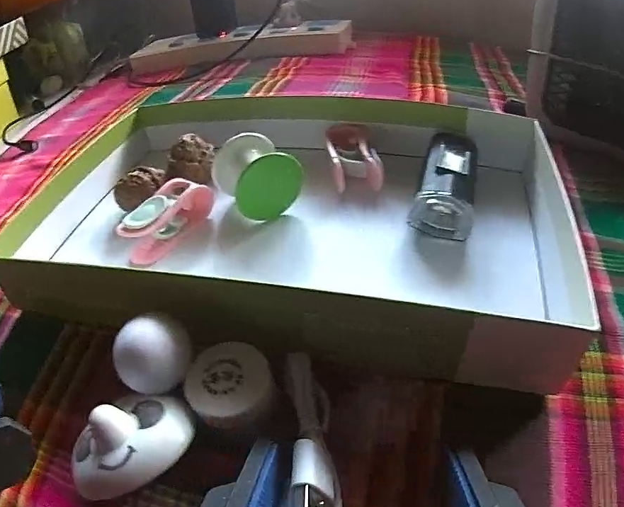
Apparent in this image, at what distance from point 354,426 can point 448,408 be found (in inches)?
1.21

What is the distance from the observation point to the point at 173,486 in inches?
4.50

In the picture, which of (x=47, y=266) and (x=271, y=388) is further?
(x=47, y=266)

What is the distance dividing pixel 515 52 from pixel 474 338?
0.478m

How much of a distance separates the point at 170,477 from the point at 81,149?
11.38 inches

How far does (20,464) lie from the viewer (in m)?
0.087

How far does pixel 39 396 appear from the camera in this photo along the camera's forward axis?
0.472ft

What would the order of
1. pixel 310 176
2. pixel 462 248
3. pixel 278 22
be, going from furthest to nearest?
pixel 278 22
pixel 310 176
pixel 462 248

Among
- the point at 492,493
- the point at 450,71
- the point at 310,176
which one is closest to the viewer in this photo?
the point at 492,493

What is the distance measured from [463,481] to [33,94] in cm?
67.6

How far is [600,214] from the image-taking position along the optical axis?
0.648ft

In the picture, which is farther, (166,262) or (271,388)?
(166,262)

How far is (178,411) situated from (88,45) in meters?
0.597

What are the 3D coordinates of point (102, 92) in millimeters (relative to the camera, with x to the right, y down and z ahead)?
(-245, -198, 447)

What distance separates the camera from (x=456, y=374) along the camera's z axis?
125mm

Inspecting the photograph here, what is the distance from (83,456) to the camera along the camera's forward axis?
10.5 centimetres

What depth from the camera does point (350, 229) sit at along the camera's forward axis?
193 millimetres

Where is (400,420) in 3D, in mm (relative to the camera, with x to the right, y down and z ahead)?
(27, 51, 125)

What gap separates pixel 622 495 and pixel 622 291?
0.313 feet

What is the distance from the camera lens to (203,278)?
0.124 m

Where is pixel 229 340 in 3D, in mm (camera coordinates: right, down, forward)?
(-28, 28, 142)

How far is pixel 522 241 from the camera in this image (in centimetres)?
17.9
